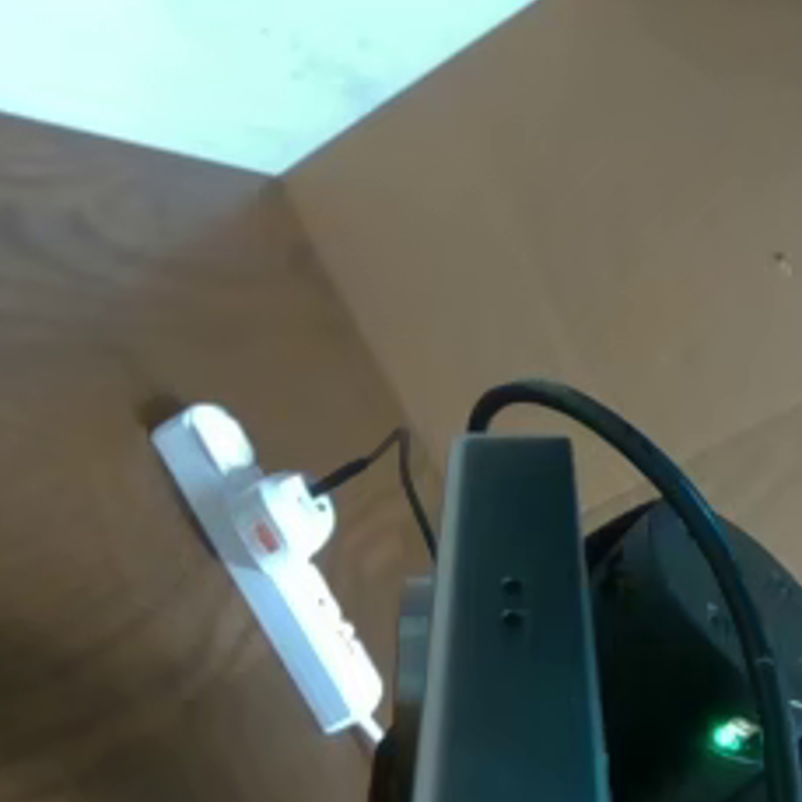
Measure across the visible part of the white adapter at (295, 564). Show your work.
Actual size ≈ 20.1 cm
Edges: (201, 408), (377, 699)
Size in pixels = √((377 − 201)² + (699 − 408)²) = 340 px
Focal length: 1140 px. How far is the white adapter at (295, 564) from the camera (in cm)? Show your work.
Distance from the camera = focal length × actual size / size in pixels = 1140 × 20.1 / 340 = 67.4 cm
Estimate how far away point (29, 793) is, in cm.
44.9
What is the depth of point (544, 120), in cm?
96.7
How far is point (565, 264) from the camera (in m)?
0.989
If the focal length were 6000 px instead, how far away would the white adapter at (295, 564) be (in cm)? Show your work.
Distance from the camera = focal length × actual size / size in pixels = 6000 × 20.1 / 340 = 354.7 cm
